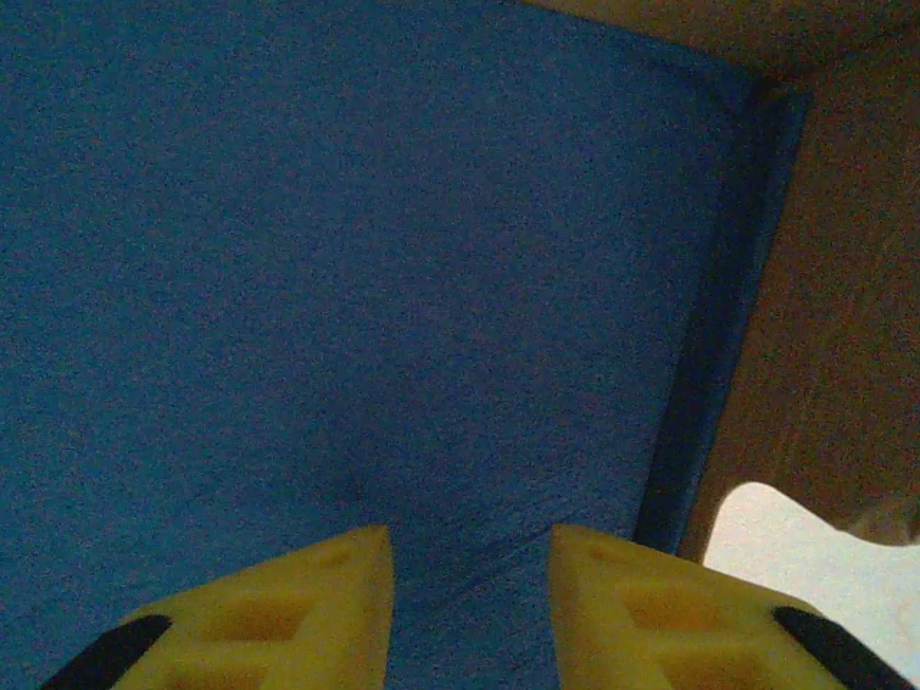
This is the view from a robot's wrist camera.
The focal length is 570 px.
Q: The blue sheet located at [352, 265]: how far in front of the fingers, along the direction the hand points? Round it.
A: 0.02 metres.
Q: Seen from my wrist camera, is the blue sheet located at [352, 265] above or below my line, and how far? Round it.
A: Up: 0.04 metres.
Q: quick check: the blue sheet located at [352, 265] left or right of the tool tip
A: Left.
